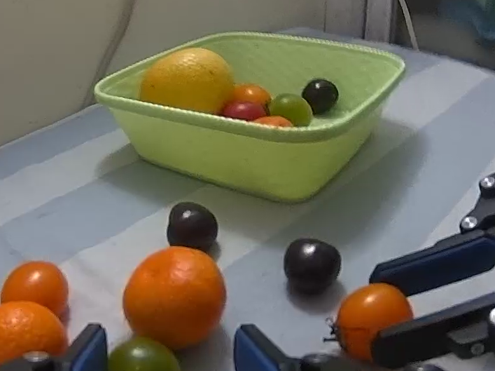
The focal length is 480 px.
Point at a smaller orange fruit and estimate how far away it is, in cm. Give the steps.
Position in the image: (37, 281)
Edge pixels: (6, 278), (68, 291)
Apparent size = sqrt((68 - 6)**2 + (291 - 278)**2) = 63 px
Actual size ~ 2.8 cm
Depth = focal length * actual size / apparent size = 480 * 2.8 / 63 = 21.3 cm
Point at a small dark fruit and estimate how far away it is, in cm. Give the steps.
Position in the image: (313, 264)
Edge pixels: (312, 239), (312, 294)
Apparent size = 294 - 239 = 55 px
Actual size ~ 2.4 cm
Depth = focal length * actual size / apparent size = 480 * 2.4 / 55 = 20.9 cm
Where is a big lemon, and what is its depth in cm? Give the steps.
Position in the image: (189, 77)
Edge pixels: (145, 70), (233, 85)
Apparent size = sqrt((233 - 145)**2 + (85 - 70)**2) = 89 px
Actual size ~ 5.9 cm
Depth = focal length * actual size / apparent size = 480 * 5.9 / 89 = 31.8 cm
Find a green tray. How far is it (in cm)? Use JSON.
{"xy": [278, 164], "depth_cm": 24.0}
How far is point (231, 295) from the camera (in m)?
0.212
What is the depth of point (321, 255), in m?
0.198
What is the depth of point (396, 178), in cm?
27.7
